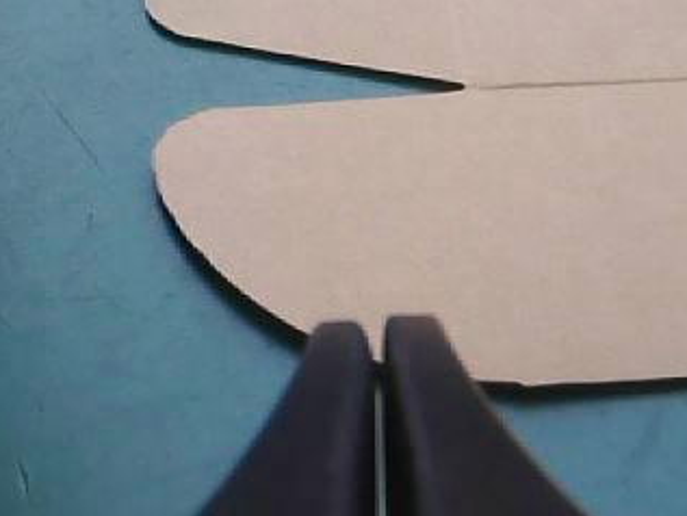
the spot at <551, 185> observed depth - 30.5 cm
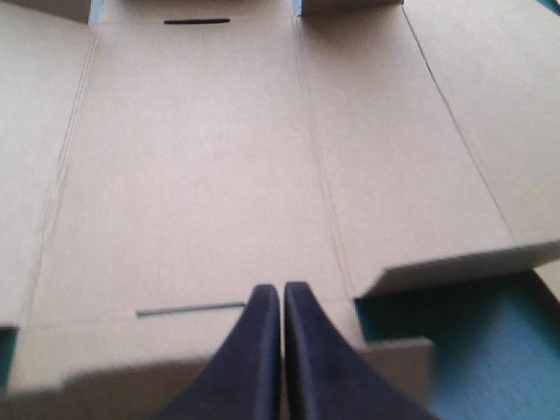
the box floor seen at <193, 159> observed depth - 33.0 cm
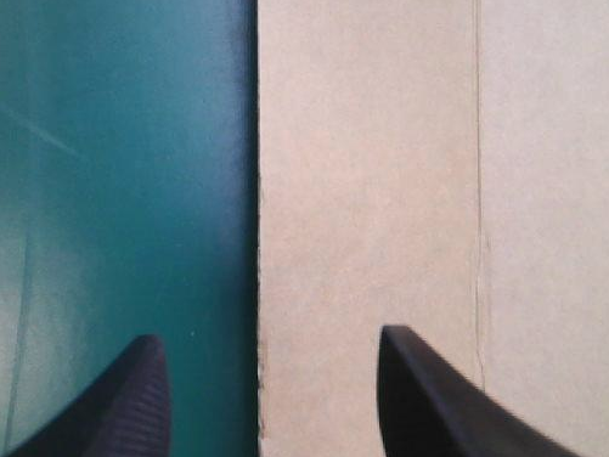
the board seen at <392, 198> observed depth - 25.9 cm
